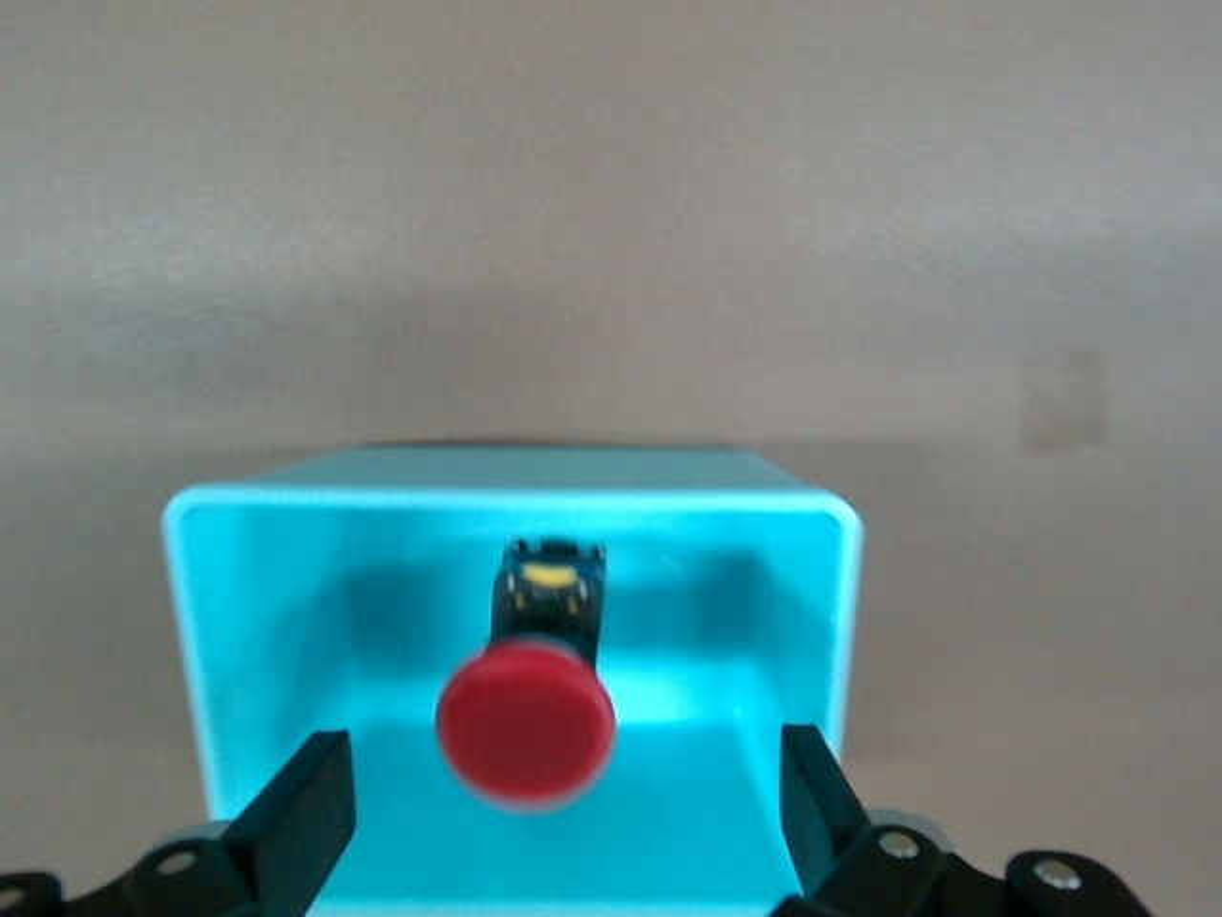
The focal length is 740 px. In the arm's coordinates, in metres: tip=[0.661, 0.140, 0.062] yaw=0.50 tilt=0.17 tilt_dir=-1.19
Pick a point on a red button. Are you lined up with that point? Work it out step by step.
Red button: pixel (524, 711)
Spot straight below the gripper: (570, 746)
Error right in the picture ≈ -0.008 m
Error up in the picture ≈ 0.016 m
Picture right, in the arm's axes = (cos(yaw), sin(yaw)) = (cos(0.50), sin(0.50)) = (0.878, 0.479)
Picture up, in the arm's axes = (-sin(yaw), cos(yaw)) = (-0.479, 0.878)
Move = error right × picture right + error up × picture up = -0.008 × (0.878, 0.479) + 0.016 × (-0.479, 0.878) = (-0.015, 0.010) m
New position = tip + move = (0.661, 0.140) + (-0.015, 0.010) = (0.646, 0.150) m
Distance to move = √((-0.015)² + 0.010²) = 0.018 m
Lined up (within 0.02 m)? 0.018 < 0.02, so yes
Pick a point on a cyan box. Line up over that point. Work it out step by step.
Cyan box: pixel (333, 574)
Spot straight below the gripper: (570, 746)
Error right in the picture ≈ -0.074 m
Error up in the picture ≈ 0.017 m
Picture right, in the arm's axes = (cos(yaw), sin(yaw)) = (cos(0.50), sin(0.50)) = (0.878, 0.479)
Picture up, in the arm's axes = (-sin(yaw), cos(yaw)) = (-0.479, 0.878)
Move = error right × picture right + error up × picture up = -0.074 × (0.878, 0.479) + 0.017 × (-0.479, 0.878) = (-0.073, -0.021) m
New position = tip + move = (0.661, 0.140) + (-0.073, -0.021) = (0.588, 0.119) m
Distance to move = √((-0.073)² + (-0.021)²) = 0.076 m
Lined up to begin with (within 0.02 m)? 0.076 ≥ 0.02, so no
